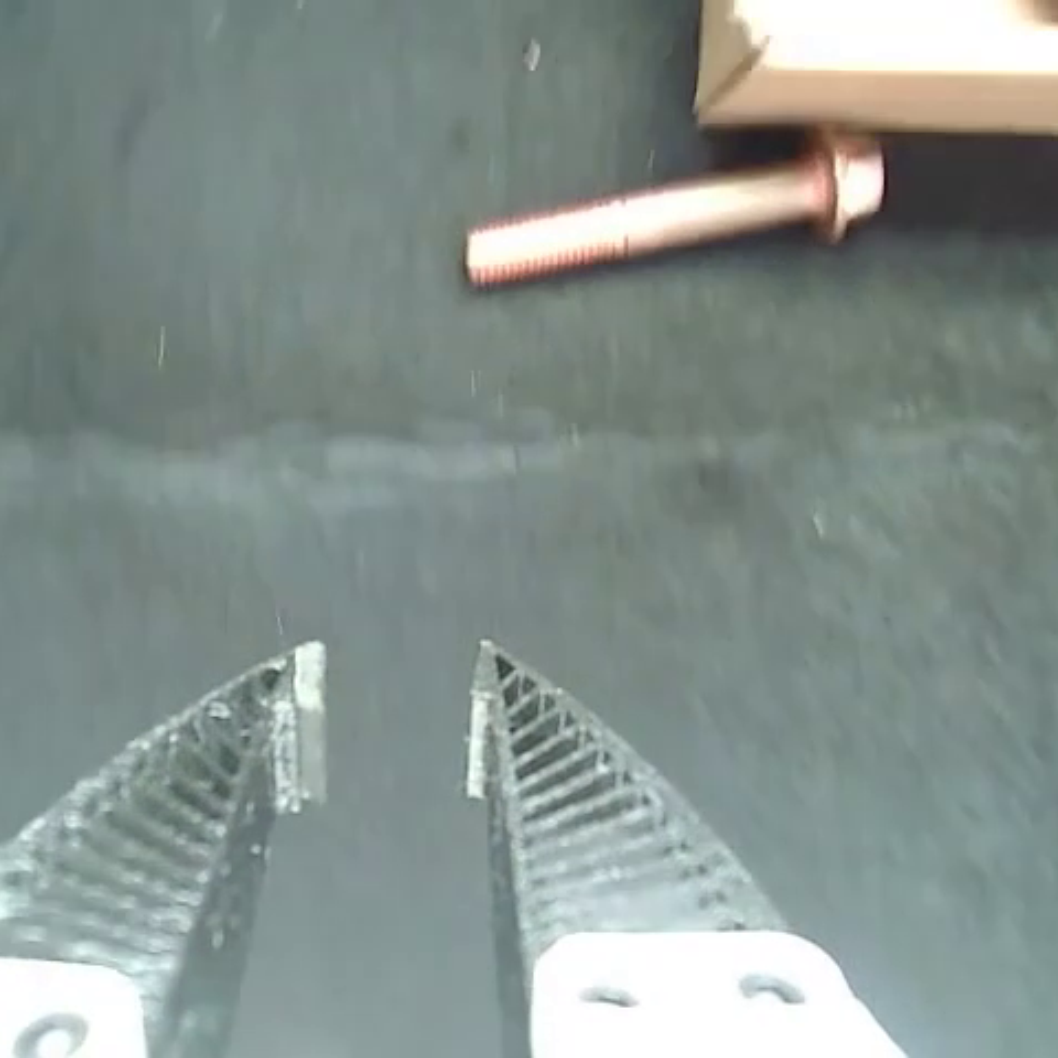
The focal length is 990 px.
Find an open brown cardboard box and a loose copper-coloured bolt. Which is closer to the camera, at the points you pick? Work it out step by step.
Open brown cardboard box: at (902, 67), depth ≈ 15.1 cm
Loose copper-coloured bolt: at (660, 210), depth ≈ 18.1 cm
Comparison: 15.1 < 18.1
Answer: open brown cardboard box
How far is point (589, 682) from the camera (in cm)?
20.3
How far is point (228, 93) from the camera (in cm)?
19.0
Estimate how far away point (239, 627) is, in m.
0.20
